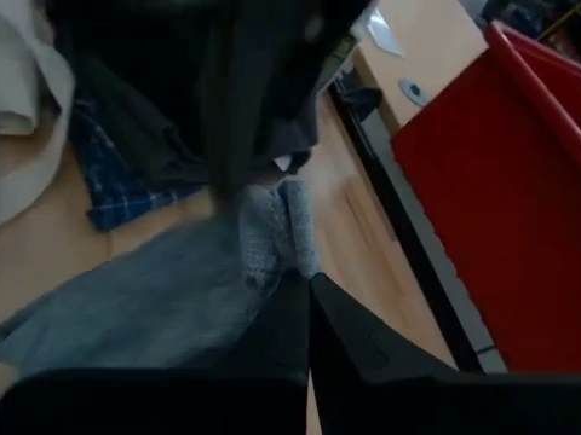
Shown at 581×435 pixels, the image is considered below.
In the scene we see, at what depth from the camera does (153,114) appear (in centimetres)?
32.7

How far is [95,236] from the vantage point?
1.109 ft

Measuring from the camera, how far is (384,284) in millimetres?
507

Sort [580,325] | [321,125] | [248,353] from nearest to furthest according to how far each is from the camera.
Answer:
[248,353]
[580,325]
[321,125]

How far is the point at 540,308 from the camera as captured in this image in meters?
0.457

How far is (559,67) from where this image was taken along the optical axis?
0.624 meters

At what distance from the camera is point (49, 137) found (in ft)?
1.152

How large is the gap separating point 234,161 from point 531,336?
48.1 cm

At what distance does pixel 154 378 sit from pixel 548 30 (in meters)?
3.363

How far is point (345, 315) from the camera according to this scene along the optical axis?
77 millimetres

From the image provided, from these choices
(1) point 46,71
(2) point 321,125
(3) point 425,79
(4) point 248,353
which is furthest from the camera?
(3) point 425,79

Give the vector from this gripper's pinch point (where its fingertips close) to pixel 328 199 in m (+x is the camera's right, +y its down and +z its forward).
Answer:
(0.046, -0.043, 0.425)

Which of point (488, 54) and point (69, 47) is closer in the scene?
point (69, 47)

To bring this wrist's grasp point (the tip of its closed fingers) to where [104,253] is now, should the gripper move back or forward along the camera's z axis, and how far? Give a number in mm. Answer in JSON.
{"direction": "forward", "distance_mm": 226}

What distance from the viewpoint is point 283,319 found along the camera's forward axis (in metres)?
0.074

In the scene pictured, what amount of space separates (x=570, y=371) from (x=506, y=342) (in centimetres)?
6.6

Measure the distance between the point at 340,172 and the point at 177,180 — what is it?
286mm

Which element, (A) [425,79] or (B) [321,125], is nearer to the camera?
(B) [321,125]

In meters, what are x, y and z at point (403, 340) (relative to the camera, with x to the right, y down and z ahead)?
(0.019, 0.021, 0.067)

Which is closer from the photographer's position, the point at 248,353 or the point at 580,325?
the point at 248,353

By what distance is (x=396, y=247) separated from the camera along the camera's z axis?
21.99 inches

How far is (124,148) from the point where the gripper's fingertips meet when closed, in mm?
297

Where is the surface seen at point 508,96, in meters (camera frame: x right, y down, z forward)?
(0.250, -0.140, 0.463)

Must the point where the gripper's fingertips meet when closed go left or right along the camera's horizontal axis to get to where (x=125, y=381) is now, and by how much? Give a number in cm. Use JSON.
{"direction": "left", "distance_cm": 1.9}

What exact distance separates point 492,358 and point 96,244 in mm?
477

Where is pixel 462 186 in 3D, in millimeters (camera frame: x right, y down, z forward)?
(222, -40, 519)

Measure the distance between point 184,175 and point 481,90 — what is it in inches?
14.75
